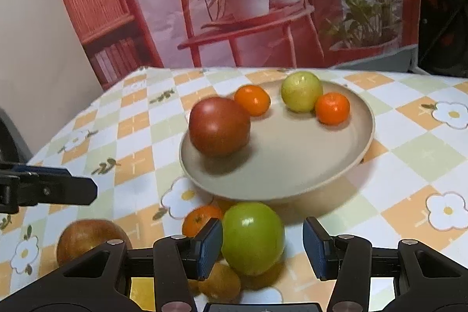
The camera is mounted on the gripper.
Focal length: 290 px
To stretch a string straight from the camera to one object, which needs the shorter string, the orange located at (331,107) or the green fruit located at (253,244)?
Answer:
the green fruit
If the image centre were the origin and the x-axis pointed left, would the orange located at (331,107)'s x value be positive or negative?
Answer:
negative
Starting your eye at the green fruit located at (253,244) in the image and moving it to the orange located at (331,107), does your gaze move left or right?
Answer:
right
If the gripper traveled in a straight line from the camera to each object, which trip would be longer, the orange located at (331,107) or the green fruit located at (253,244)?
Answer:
the orange
